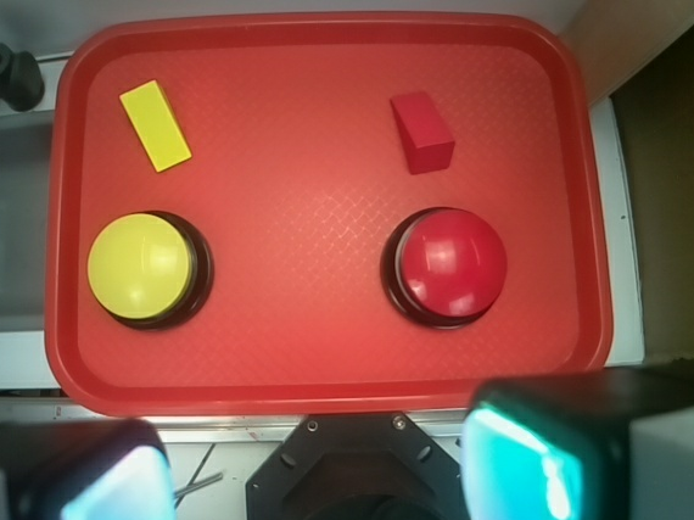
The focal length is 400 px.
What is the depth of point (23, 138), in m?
0.32
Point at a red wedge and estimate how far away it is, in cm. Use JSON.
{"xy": [424, 133], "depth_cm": 28.8}
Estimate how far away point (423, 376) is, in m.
0.29
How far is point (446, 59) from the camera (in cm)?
31.6
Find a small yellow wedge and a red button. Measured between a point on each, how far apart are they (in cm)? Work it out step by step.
Small yellow wedge: at (156, 126), depth ≈ 29.1 cm
Red button: at (451, 263), depth ≈ 26.8 cm
Difference in the image plane ≈ 23.4 cm
Depth difference = 29.1 - 26.8 = 2.3 cm
Distance = √(difference in the image plane² + depth difference²) = √(23.4² + 2.3²) = 23.5 cm
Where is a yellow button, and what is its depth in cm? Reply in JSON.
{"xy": [141, 267], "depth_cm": 26.4}
